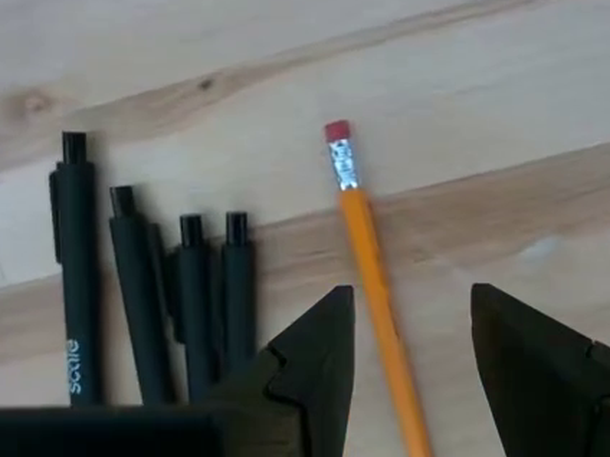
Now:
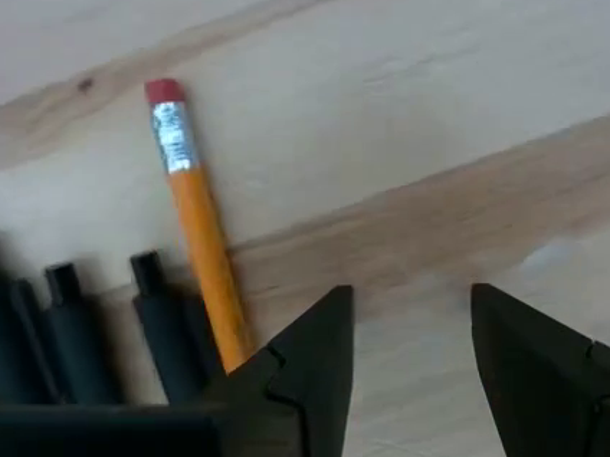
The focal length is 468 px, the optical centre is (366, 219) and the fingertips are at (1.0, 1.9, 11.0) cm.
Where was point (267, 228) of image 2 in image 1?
[327, 203]
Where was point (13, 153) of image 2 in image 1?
[150, 128]
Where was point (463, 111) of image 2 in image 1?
[489, 130]
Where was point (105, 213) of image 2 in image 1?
[214, 178]
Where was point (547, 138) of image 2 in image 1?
[550, 159]
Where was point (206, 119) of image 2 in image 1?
[288, 117]
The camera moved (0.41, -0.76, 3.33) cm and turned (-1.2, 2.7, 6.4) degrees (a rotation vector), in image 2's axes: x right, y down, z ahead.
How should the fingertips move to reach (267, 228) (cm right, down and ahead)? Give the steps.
Match in image 1: (327, 203)
Lens distortion: small
Corrected for the turn = (327, 203) rotated by (1.2, -2.7, -6.4) degrees = (303, 199)
Disparity in x = 303 − 267 = 36 px
Pixels from centre = 303 − 366 = -63 px
Depth = (focal length × move right − pixels from centre × move ahead) ÷ disparity = (468 × 0.41 − (-63) × 3.33) ÷ 36 = (191.88 − (-209.79)) ÷ 36 = 401.67 ÷ 36 = 11.2 cm
Right of the camera = (x − centre x) × depth ÷ focal length = (267 − 366) × 11.2 ÷ 468 = -2.4 cm
Down from the camera = (y − centre y) × depth ÷ focal length = (228 − 219) × 11.2 ÷ 468 = 0.2 cm
From the fingertips = (right, down, depth) − fingertips = (-2.4, 0.2, 11.2) − (1.0, 1.9, 11.0) = (-3.4, -1.7, 0.2) cm
Would the fingertips close on that exact spot? maybe
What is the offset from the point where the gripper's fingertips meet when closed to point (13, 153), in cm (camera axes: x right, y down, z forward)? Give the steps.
Match in image 1: (150, 128)
Lens distortion: small
Corrected for the turn = (150, 128) rotated by (1.2, -2.7, -6.4) degrees = (112, 142)
Disparity in x = 112 − 13 = 99 px
Pixels from centre = 112 − 366 = -254 px
Depth = (focal length × move right − pixels from centre × move ahead) ÷ disparity = (468 × 0.41 − (-254) × 3.33) ÷ 99 = (191.88 − (-845.82)) ÷ 99 = 1037.7 ÷ 99 = 10.5 cm
Right of the camera = (x − centre x) × depth ÷ focal length = (13 − 366) × 10.5 ÷ 468 = -7.9 cm
Down from the camera = (y − centre y) × depth ÷ focal length = (153 − 219) × 10.5 ÷ 468 = -1.5 cm
From the fingertips = (right, down, depth) − fingertips = (-7.9, -1.5, 10.5) − (1.0, 1.9, 11.0) = (-8.9, -3.4, -0.5) cm
Would the fingertips close on that exact spot? no
